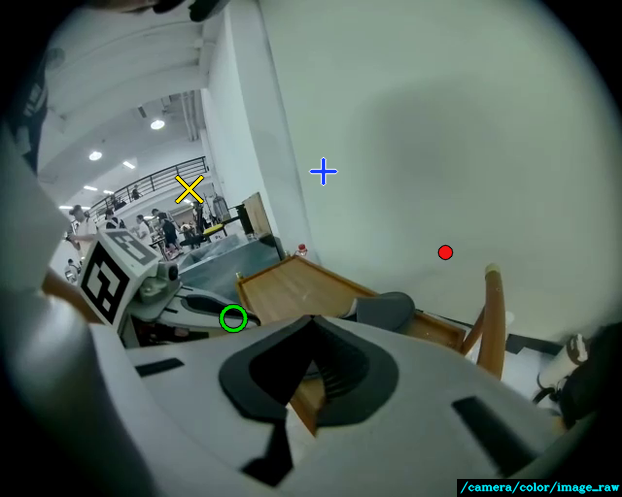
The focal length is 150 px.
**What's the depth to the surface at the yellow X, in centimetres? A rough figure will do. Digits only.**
530

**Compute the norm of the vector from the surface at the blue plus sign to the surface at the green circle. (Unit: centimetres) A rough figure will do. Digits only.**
55

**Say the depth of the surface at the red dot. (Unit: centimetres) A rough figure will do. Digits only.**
30

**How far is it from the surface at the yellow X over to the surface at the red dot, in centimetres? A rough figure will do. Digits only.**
812

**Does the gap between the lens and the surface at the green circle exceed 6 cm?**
yes

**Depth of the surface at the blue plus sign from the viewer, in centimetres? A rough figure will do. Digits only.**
53

